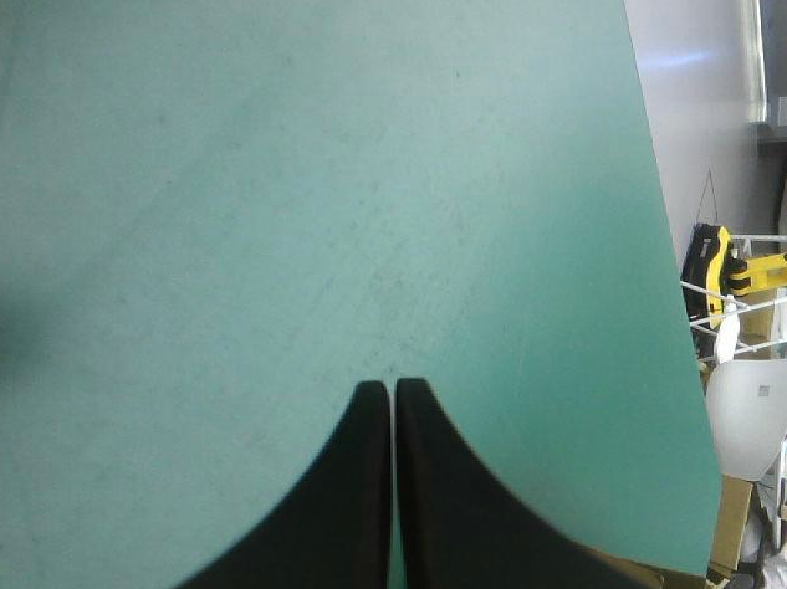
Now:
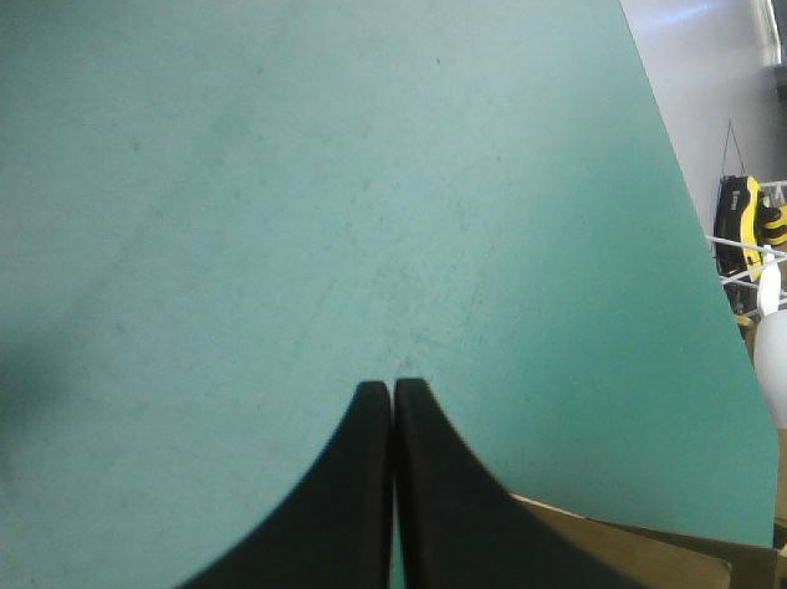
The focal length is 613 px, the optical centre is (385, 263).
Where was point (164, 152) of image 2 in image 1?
[188, 128]
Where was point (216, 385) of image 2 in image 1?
[207, 369]
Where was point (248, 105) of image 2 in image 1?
[274, 92]
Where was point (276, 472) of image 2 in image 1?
[253, 463]
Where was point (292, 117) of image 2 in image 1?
[315, 111]
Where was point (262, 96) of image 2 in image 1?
[289, 86]
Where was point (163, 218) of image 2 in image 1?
[178, 194]
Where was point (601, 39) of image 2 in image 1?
[610, 75]
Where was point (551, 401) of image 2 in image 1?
[519, 423]
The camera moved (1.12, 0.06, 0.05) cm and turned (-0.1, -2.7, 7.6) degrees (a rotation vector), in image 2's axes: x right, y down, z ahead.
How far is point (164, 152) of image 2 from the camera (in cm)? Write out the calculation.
Same point in image 1: (188, 128)
Lens distortion: small
Without the rotation = (188, 128) rotated by (0.1, 2.7, -7.6) degrees = (203, 154)
Disparity in x = 203 − 164 = 39 px
Pixels from centre = 203 − 385 = -182 px
Depth = (focal length × move right − pixels from centre × move ahead) ÷ disparity = (613 × 1.12 − (-182) × 0.05) ÷ 39 = (686.56 − (-9.1)) ÷ 39 = 695.66 ÷ 39 = 17.8 cm
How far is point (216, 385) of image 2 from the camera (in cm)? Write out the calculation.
Same point in image 1: (207, 369)
Lens distortion: small
Without the rotation = (207, 369) rotated by (0.1, 2.7, -7.6) degrees = (253, 387)
Disparity in x = 253 − 216 = 37 px
Pixels from centre = 253 − 385 = -132 px
Depth = (focal length × move right − pixels from centre × move ahead) ÷ disparity = (613 × 1.12 − (-132) × 0.05) ÷ 37 = (686.56 − (-6.6)) ÷ 37 = 693.16 ÷ 37 = 18.7 cm
